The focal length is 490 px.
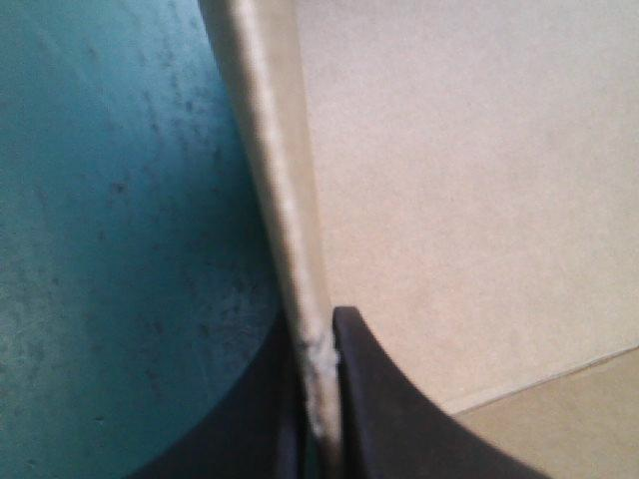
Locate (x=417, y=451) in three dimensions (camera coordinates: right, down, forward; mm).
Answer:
(13, 30, 63)

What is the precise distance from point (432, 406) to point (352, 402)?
0.040 feet

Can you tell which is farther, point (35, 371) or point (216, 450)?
point (35, 371)

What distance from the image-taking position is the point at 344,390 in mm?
86

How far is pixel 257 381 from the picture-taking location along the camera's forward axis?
84 mm

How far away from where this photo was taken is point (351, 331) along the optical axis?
10.1 centimetres

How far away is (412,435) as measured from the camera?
0.067 meters

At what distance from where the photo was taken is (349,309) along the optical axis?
11.5cm

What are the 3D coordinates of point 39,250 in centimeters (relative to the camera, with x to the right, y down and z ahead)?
(-10.4, 1.4, 18.7)

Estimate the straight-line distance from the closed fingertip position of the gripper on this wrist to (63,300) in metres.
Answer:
0.121

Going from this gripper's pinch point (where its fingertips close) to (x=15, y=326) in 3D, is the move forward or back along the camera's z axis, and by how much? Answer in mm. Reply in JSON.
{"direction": "forward", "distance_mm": 69}

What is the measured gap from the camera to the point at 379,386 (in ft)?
0.266

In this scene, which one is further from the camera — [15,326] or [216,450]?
[15,326]

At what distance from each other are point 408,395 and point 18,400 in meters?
0.178

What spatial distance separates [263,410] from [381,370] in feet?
0.074

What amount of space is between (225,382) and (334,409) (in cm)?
12.9

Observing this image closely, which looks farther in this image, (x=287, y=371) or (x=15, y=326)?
(x=15, y=326)

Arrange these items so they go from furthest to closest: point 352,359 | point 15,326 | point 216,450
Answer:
point 15,326, point 352,359, point 216,450

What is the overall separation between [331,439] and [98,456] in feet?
0.507

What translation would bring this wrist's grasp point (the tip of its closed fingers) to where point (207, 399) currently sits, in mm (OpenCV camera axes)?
(-47, 45, 86)

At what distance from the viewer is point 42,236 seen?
187 millimetres

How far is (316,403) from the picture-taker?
0.089 metres

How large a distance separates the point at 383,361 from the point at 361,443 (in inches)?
0.99

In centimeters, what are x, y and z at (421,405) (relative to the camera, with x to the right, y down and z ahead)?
(1.6, 2.9, 7.5)

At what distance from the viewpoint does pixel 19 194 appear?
184 mm

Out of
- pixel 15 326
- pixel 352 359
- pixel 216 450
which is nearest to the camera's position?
pixel 216 450
